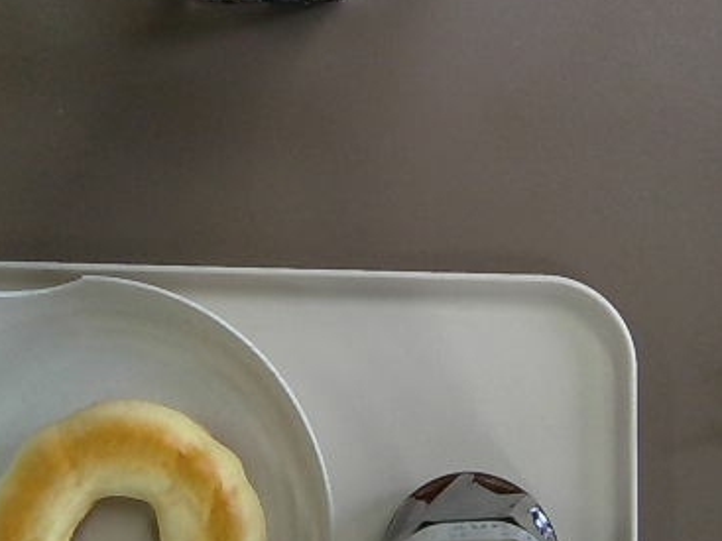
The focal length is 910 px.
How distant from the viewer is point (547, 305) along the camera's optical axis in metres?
0.357

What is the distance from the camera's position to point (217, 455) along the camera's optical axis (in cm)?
33.7

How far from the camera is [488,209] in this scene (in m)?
0.367

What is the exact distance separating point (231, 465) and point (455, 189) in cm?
13.9

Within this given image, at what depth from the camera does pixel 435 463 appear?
0.354m

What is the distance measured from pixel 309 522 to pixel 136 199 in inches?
5.84

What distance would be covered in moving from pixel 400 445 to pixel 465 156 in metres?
0.119

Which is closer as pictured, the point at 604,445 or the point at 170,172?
the point at 604,445

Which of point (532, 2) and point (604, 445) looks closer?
point (604, 445)

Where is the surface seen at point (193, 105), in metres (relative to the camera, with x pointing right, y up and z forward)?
(-0.070, 0.069, 0.383)

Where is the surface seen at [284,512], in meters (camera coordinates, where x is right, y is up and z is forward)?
(-0.029, -0.091, 0.346)

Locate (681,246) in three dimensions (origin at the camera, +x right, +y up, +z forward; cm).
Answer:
(12.8, 0.9, 35.8)

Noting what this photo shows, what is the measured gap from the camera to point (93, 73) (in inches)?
15.33

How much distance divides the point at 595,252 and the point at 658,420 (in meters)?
0.070

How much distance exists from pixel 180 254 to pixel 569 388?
0.165 meters

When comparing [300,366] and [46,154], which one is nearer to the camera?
[300,366]

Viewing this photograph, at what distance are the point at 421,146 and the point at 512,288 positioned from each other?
0.227 ft

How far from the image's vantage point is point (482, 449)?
353mm

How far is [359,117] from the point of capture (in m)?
0.376

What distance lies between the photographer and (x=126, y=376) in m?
0.365

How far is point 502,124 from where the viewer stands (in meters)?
0.371
